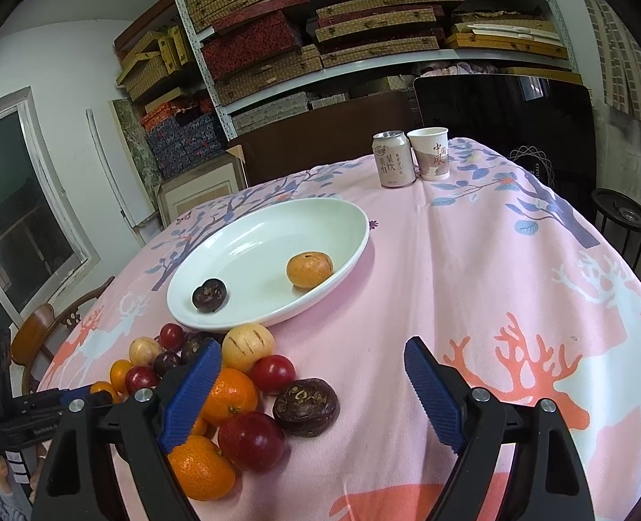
If I'm looking through this camera, how far away is the paper cup seen at (431, 153)? [inches] A rough figure will do. Digits only.

15

Depth estimate for the plate seen at (270, 235), please. [inches] A rough figure will do. Digits only.

15

please estimate depth for the flat dark fruit seen at (306, 406)
[inches] A rough figure will do. Digits only.

6

Along the viewing direction, how far away is the drink can seen at (393, 159)? [inches] A rough figure will do. Digits only.

16

Which object has the greater depth, the point at (444, 394) or the point at (195, 145)?

point at (195, 145)

Given the point at (398, 278) and the point at (269, 215), return the one closer to the camera.

point at (398, 278)

Could you figure out which of the point at (291, 312) and the point at (370, 196) is farther away?

point at (370, 196)

